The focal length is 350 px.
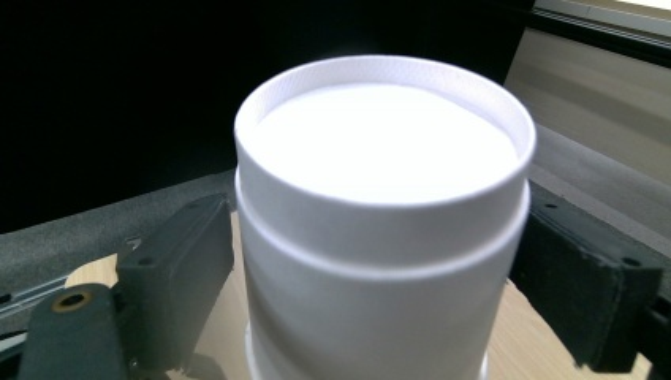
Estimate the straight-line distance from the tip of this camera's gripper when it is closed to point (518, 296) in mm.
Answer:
392

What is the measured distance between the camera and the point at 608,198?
141.1 cm

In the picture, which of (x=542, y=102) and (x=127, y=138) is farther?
(x=542, y=102)

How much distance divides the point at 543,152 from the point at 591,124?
395mm

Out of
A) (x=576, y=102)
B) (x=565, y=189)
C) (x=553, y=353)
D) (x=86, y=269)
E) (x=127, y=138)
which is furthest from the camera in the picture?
(x=565, y=189)

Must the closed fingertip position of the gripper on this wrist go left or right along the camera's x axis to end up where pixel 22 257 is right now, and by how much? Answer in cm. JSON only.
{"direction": "left", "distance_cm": 126.9}

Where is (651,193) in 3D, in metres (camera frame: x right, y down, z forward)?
(1.296, 0.019, 1.400)

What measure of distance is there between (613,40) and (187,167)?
4.491 feet

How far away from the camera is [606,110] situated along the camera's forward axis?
4.015 ft

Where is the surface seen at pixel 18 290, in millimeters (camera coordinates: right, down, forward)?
(-1159, 370, 1251)

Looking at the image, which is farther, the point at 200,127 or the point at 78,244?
the point at 78,244

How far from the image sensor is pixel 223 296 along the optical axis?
42.9 centimetres

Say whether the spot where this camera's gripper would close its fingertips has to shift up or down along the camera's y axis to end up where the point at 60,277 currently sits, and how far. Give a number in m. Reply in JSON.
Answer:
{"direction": "down", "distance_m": 0.330}

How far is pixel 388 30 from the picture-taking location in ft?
3.587

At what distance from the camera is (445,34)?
1.046 metres

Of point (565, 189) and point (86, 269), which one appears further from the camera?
point (565, 189)

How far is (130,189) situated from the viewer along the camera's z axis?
4.224 ft

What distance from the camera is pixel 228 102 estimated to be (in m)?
1.188

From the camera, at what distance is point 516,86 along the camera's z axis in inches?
58.06

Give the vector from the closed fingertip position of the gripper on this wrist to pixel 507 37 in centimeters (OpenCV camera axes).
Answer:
(55.7, -50.6, 101.0)

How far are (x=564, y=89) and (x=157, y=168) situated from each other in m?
1.580

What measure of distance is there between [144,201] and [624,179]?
2.158 metres

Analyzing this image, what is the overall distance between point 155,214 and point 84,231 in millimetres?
293

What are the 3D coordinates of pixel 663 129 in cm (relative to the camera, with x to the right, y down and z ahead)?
(106.7, -19.6, 111.0)

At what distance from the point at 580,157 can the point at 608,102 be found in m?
0.465

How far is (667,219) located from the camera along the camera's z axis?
1.300m

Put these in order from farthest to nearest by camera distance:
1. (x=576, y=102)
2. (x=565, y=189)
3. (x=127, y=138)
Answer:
(x=565, y=189), (x=576, y=102), (x=127, y=138)
